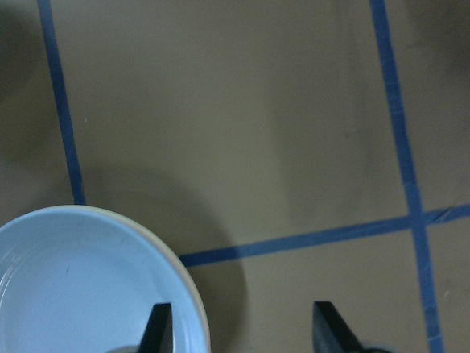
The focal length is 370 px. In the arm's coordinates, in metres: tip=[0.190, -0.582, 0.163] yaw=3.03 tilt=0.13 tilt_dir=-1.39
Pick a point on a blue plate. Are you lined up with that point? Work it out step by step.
Blue plate: at (68, 299)
Where the gripper would land: (237, 259)
Gap right in the picture ≈ -0.141 m
Gap up in the picture ≈ -0.028 m
Picture right, in the arm's axes = (cos(yaw), sin(yaw)) = (cos(3.03), sin(3.03)) = (-0.994, 0.111)
Picture up, in the arm's axes = (-sin(yaw), cos(yaw)) = (-0.111, -0.994)
Move = gap right × picture right + gap up × picture up = -0.141 × (-0.994, 0.111) + (-0.028) × (-0.111, -0.994) = (0.143, 0.012) m
Goal = tip + move = (0.190, -0.582) + (0.143, 0.012) = (0.333, -0.570) m
Distance to move = √(0.143² + 0.012²) = 0.144 m
Lined up (within 0.02 m)? 0.144 ≥ 0.02, so no
